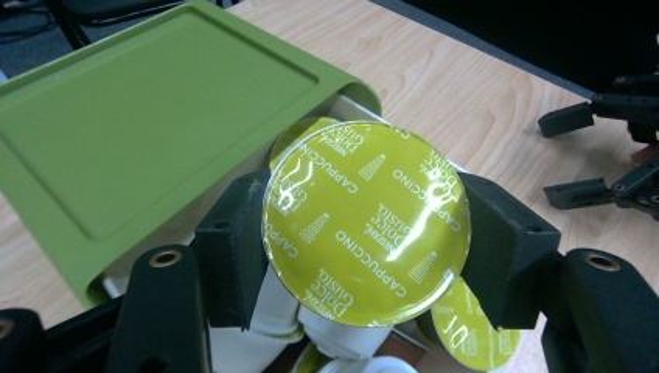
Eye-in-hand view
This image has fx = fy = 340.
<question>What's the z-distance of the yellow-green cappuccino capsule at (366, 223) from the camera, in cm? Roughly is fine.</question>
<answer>7 cm.</answer>
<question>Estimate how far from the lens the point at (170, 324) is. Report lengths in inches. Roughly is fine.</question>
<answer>2 in.</answer>
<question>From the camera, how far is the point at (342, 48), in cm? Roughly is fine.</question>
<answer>39 cm.</answer>
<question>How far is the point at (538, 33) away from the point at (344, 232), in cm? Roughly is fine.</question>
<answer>64 cm.</answer>
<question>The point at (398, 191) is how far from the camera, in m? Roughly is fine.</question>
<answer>0.08 m.</answer>
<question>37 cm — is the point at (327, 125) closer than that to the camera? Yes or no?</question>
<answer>Yes.</answer>
